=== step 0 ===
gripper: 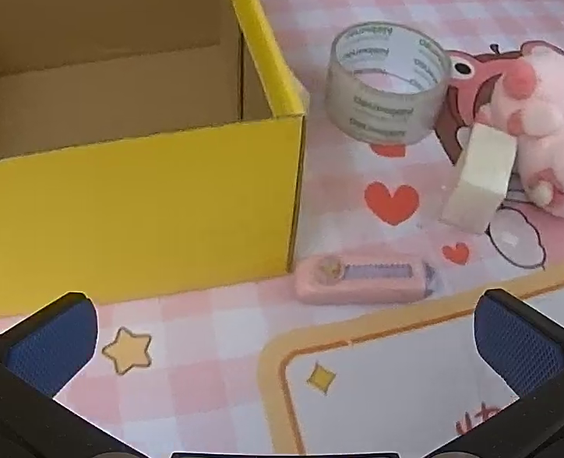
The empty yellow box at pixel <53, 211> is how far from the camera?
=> That's 229 mm.
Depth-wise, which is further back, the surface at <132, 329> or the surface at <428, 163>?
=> I think the surface at <428, 163>.
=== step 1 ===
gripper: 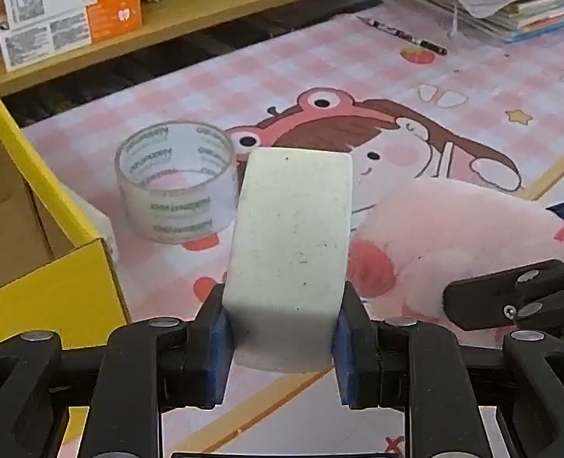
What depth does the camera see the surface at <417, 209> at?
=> Depth: 222 mm.
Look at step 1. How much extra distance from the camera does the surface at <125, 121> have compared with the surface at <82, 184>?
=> I'd say 65 mm.
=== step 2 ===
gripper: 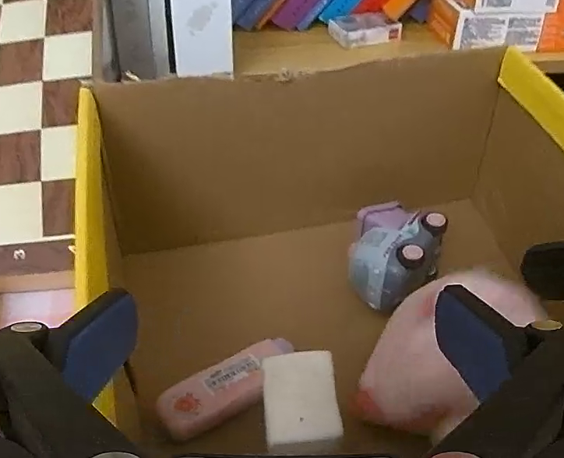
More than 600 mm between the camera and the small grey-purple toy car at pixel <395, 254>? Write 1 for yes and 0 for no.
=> 0
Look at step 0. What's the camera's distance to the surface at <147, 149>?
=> That's 215 mm.
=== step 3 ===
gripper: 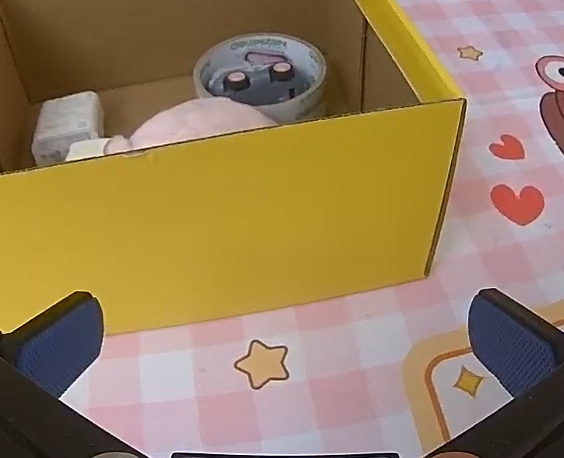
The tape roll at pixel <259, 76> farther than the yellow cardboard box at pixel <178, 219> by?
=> Something like 122 mm.
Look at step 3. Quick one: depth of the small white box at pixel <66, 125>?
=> Close to 341 mm.
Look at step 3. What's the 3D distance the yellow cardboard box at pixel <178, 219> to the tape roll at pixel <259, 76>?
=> The distance is about 154 mm.
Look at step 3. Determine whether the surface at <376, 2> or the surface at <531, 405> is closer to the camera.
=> The nearer one is the surface at <531, 405>.
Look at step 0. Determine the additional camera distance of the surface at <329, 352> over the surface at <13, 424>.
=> Around 222 mm deeper.
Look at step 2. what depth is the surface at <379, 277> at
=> I'd say 293 mm.
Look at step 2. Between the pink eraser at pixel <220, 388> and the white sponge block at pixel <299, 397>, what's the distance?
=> Just about 54 mm.
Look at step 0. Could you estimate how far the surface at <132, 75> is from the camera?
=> I'd say 405 mm.
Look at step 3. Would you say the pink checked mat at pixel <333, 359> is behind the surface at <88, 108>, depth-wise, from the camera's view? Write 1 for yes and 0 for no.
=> 0
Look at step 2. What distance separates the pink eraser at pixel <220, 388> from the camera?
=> Roughly 262 mm from the viewpoint.
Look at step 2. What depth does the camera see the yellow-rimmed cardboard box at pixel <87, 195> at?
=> Somewhere near 211 mm.
